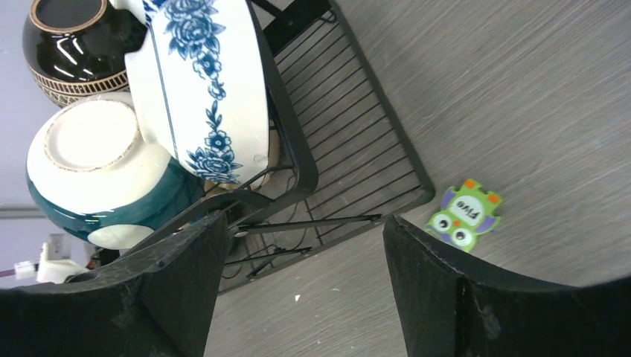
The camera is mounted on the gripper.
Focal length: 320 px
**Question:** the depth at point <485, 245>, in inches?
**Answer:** ~12.5 in

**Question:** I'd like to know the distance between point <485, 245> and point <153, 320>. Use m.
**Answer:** ~0.321 m

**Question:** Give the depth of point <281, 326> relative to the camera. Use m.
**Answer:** ~0.457 m

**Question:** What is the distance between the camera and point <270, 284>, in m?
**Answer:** ~0.472 m

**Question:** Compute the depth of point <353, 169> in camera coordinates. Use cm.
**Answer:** ~40.6 cm

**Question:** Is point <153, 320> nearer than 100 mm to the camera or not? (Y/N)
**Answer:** Y

